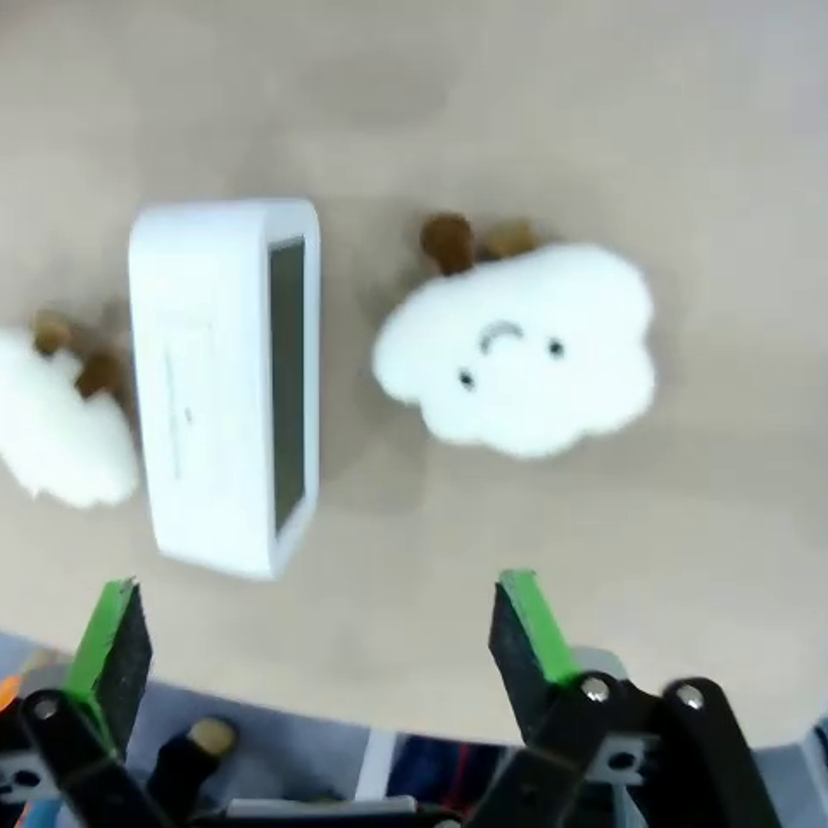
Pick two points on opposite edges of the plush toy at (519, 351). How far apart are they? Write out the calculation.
Real size ≈ 7.5 cm
Edges: (489, 446), (554, 244)
Size in pixels = sqrt((554 - 489)^2 + (446 - 244)^2) = 212 px
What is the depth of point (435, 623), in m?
0.30
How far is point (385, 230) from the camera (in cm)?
24.1
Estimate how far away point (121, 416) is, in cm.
28.5
